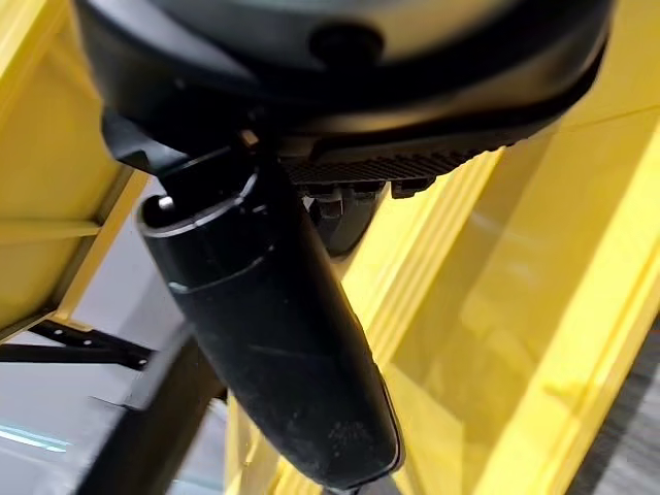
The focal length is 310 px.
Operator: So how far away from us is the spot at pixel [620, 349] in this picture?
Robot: Around 408 mm
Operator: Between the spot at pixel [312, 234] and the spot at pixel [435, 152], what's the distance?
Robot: Around 35 mm
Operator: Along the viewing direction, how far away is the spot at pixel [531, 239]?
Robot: Around 578 mm
